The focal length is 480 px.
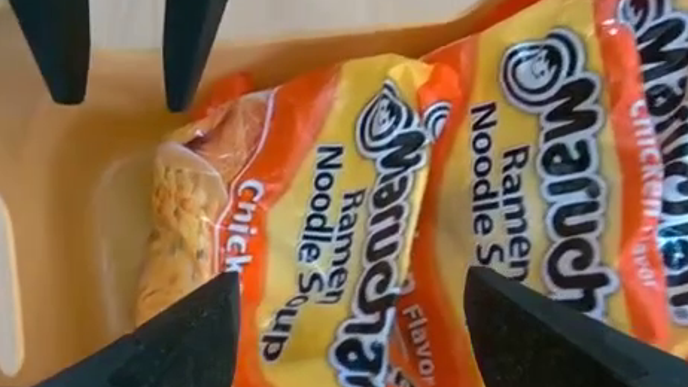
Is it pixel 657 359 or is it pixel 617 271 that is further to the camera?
pixel 617 271

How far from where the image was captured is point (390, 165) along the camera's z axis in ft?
0.44

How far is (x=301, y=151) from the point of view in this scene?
145 millimetres

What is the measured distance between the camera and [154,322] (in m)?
0.08

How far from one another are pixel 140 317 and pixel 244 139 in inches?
2.74

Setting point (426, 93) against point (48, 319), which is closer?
point (426, 93)

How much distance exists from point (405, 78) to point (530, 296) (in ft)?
0.24

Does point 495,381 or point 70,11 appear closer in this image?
point 495,381

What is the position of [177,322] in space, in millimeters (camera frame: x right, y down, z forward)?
(-27, 21, 77)

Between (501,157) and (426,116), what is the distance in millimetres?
23

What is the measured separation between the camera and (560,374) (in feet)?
0.24

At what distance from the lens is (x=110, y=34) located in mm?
208

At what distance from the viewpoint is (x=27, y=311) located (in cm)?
16.7

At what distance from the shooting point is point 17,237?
0.17m

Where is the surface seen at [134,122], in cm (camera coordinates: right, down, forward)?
(-8.4, -2.8, 19.0)

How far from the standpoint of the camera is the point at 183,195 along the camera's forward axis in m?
0.15

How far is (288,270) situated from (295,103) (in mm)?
53

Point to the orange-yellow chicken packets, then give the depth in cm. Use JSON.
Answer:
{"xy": [481, 206], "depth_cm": 12.6}
